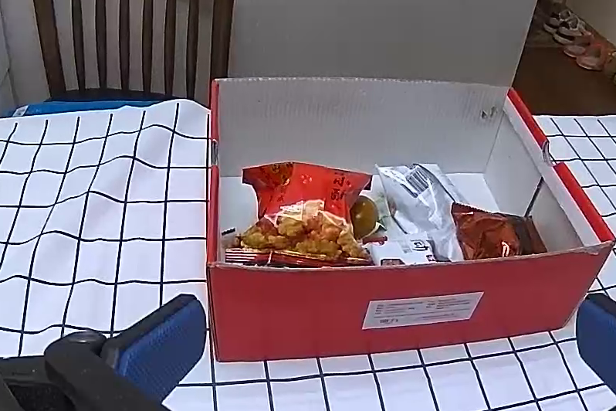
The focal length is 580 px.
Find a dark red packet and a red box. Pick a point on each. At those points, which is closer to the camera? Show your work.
Dark red packet: pixel (492, 237), depth ≈ 44.5 cm
Red box: pixel (399, 310), depth ≈ 37.4 cm
Depths: 37.4 < 44.5
Answer: red box
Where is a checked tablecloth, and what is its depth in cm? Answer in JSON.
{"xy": [13, 233], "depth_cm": 42.1}
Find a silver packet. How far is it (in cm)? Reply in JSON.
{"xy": [418, 198], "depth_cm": 50.8}
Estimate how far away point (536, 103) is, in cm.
236.0
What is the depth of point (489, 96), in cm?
54.4
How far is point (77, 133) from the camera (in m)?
0.537
